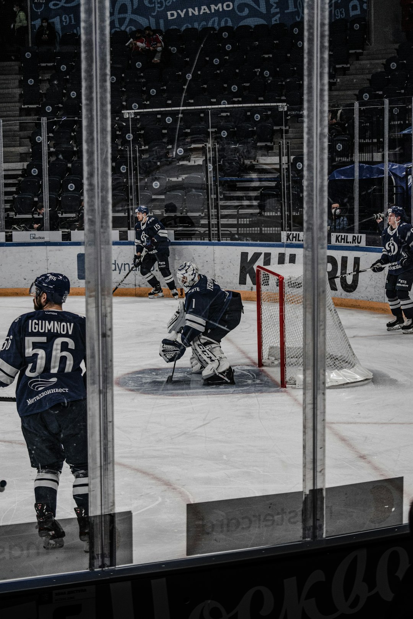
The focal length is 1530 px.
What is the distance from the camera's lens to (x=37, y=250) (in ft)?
44.1

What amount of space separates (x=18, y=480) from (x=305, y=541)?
263 cm

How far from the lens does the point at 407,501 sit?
4.54 meters

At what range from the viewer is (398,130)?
607 inches

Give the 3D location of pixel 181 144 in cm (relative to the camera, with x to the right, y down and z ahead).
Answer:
(-30, -198, 1834)

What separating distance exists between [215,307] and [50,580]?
21.3 ft

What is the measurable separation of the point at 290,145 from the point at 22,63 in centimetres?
456

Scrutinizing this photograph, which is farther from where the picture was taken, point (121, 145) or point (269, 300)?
point (121, 145)

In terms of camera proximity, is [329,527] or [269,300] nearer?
[329,527]

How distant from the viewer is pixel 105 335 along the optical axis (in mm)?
3443

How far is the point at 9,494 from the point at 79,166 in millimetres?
1985

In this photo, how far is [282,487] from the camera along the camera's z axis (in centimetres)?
567

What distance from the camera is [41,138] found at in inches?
511

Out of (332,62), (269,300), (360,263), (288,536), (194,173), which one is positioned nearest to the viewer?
(288,536)

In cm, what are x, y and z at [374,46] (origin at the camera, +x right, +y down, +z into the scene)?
(197, -309, 1795)

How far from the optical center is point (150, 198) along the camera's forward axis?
18469 mm

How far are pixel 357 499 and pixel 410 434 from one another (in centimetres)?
391

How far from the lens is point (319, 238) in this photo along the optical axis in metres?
3.69

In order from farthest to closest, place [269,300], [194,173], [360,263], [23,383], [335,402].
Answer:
[194,173] > [360,263] > [269,300] > [335,402] > [23,383]

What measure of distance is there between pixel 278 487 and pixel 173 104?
45.0ft

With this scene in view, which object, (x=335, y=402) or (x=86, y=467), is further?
(x=335, y=402)

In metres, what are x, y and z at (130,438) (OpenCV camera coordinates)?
(-0.38, 0.65, 7.71)

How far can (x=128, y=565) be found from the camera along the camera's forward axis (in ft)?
11.7
